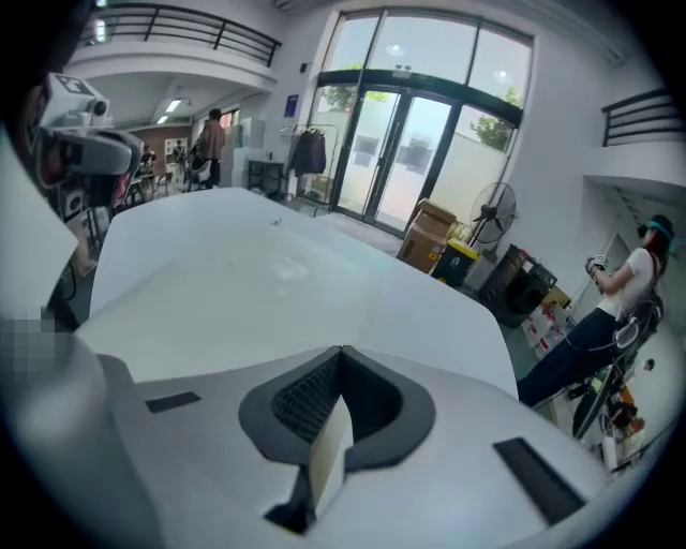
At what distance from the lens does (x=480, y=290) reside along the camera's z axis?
76.87 inches

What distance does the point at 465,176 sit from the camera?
1.864m

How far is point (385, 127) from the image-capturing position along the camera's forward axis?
2.082 m

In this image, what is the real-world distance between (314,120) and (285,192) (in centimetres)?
158.4

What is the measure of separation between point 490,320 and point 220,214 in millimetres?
781

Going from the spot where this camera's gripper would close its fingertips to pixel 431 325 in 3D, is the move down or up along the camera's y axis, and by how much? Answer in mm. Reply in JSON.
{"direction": "down", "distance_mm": 45}

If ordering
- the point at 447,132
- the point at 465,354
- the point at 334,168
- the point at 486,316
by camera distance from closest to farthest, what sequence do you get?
the point at 465,354 < the point at 486,316 < the point at 447,132 < the point at 334,168

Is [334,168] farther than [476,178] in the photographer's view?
Yes

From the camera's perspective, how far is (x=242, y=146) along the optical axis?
9.116ft

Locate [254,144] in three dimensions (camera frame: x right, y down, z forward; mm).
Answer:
(-1980, -2792, 2816)

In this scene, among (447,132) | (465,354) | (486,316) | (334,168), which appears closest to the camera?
(465,354)

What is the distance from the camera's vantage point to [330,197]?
9.899 feet

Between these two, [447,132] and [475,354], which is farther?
[447,132]

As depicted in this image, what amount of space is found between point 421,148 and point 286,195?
2.680 metres

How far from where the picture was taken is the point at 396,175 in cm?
237.7

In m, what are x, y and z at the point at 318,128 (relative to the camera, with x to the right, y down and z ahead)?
(-0.462, -2.639, 2.450)

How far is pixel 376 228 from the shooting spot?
2896 millimetres

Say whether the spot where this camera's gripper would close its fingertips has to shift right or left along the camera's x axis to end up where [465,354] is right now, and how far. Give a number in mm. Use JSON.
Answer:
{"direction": "right", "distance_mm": 215}

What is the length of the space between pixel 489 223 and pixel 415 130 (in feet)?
5.722

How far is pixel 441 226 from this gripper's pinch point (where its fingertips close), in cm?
235.8

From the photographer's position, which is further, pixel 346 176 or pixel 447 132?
pixel 346 176

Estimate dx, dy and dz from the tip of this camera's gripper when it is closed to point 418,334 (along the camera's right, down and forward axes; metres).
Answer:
(0.126, 0.049, 0.130)

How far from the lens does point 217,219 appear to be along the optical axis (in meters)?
0.377

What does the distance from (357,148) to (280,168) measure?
1584 mm

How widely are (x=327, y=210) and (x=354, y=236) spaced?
1.055m

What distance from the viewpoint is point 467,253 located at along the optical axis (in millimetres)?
1575

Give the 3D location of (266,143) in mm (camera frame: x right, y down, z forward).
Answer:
(-1693, -2774, 2834)
